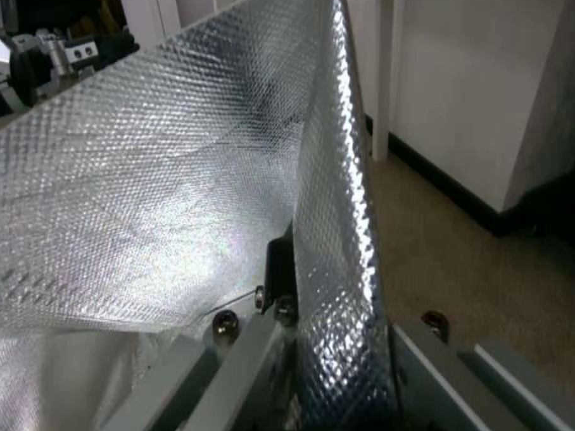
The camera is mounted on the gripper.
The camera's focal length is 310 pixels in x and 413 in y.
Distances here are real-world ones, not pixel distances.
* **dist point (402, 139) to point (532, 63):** 18.2 inches
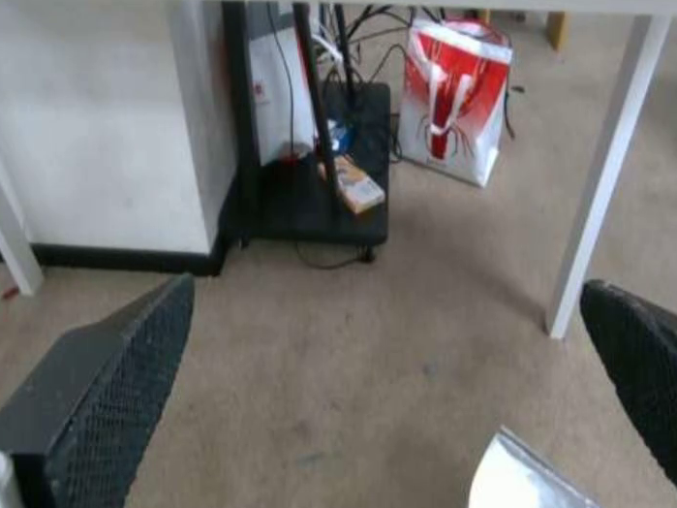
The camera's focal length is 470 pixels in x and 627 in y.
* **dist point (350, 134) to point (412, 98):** 7.8 inches
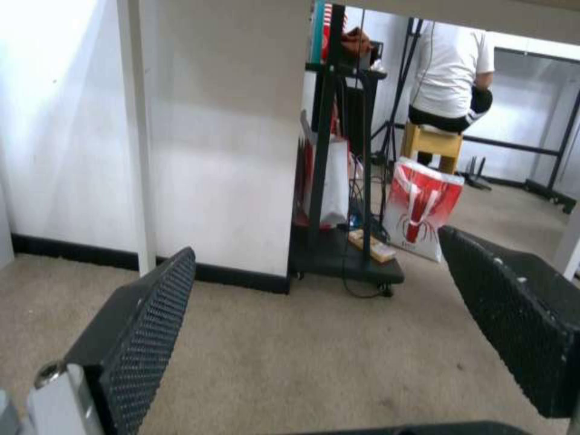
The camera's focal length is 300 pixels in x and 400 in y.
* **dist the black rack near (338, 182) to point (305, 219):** 7.5 inches
